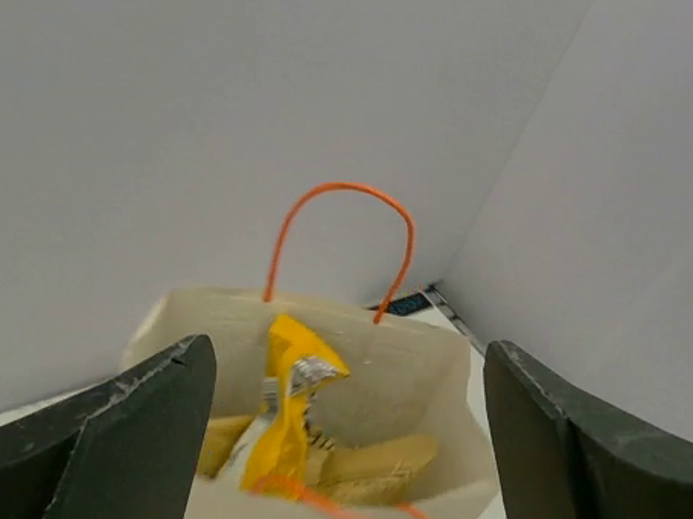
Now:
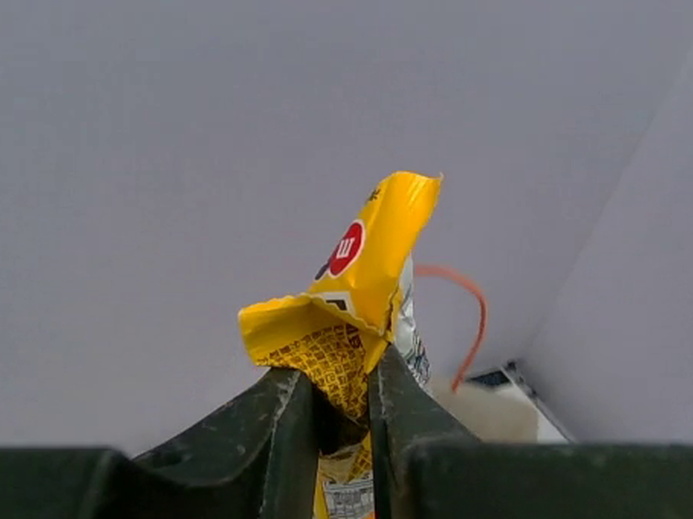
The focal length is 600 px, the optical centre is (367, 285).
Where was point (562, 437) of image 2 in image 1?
[485, 362]
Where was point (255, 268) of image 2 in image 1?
[147, 180]
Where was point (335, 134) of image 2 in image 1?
[242, 16]
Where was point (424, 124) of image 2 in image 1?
[347, 11]
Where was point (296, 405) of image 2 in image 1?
on the gripper
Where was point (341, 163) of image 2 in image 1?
[250, 54]
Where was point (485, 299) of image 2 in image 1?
[409, 219]
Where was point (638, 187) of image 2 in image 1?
[573, 101]
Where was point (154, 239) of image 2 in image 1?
[13, 141]
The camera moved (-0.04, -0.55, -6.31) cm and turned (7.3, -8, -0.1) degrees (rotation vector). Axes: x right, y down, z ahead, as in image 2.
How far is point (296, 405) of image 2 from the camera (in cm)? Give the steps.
In image 1: it moves with the camera, so can't triangulate
Depth ≈ 10.1 cm
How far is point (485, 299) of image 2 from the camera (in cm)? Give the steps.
In image 1: (409, 219)
Lens distortion: small
Without the rotation = (409, 219) rotated by (-7.3, 8, 0.1) degrees = (494, 295)
Shift in x = 494 − 485 = 9 px, too small to triangulate
Depth ≈ 77.9 cm
